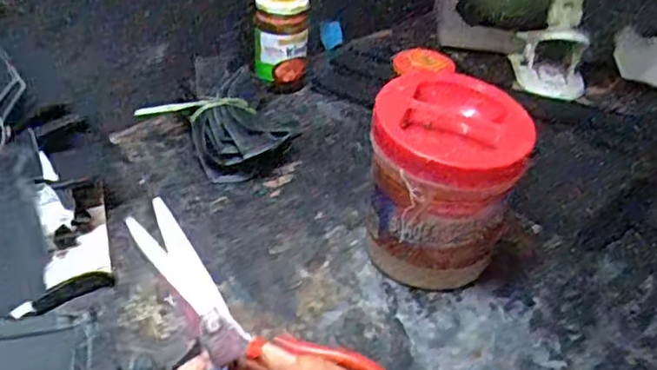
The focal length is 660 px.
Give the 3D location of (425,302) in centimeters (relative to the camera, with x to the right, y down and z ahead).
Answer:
(7.8, 9.4, 52.9)

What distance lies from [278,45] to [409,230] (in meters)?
0.33

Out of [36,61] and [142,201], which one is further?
[142,201]

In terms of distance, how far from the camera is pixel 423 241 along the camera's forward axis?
50.4cm

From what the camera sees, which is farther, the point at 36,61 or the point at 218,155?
the point at 218,155

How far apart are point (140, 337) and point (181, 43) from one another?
377 mm

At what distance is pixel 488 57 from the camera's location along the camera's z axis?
890 mm

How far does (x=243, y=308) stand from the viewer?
51.4cm

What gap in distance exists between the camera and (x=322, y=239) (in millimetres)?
580

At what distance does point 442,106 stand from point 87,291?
0.994 feet

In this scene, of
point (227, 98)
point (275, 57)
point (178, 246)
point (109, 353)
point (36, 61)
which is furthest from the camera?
point (275, 57)

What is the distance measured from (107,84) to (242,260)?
0.947 ft

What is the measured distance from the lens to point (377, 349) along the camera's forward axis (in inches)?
19.28

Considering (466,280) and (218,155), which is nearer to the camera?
(466,280)

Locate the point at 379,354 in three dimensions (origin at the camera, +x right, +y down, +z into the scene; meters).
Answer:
(0.037, 0.125, 0.487)

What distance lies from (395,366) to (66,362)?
22.7 centimetres

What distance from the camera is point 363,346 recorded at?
0.49 metres

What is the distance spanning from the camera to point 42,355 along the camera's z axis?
0.44m

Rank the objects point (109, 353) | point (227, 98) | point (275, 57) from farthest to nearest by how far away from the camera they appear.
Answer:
1. point (275, 57)
2. point (227, 98)
3. point (109, 353)

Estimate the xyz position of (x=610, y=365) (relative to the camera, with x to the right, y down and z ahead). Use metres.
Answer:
(0.211, 0.135, 0.495)

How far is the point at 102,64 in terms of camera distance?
2.347ft

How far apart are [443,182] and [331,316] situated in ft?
0.46

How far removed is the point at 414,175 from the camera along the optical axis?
1.540 feet
